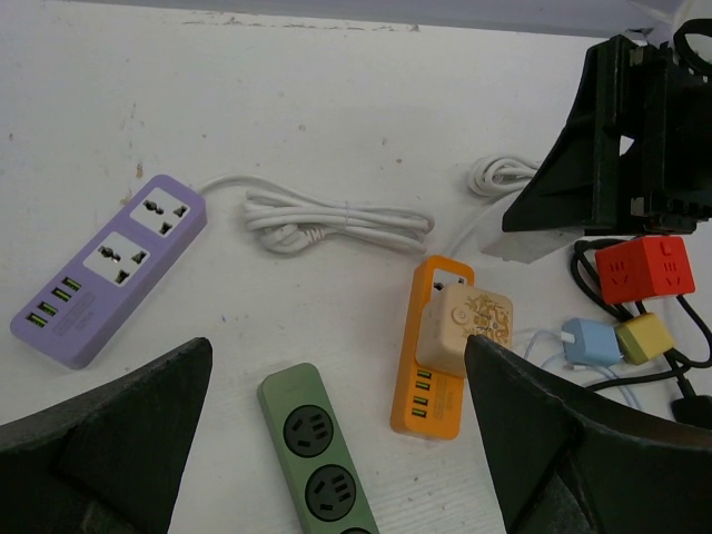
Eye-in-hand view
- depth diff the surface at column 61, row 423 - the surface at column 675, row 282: -34.1 cm.
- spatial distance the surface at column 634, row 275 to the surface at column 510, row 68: 33.1 cm.
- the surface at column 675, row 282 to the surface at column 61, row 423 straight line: 49.7 cm.
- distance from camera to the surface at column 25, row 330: 28.5 cm.
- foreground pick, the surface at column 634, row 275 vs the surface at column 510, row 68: The surface at column 634, row 275.
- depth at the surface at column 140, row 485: 9.7 cm.
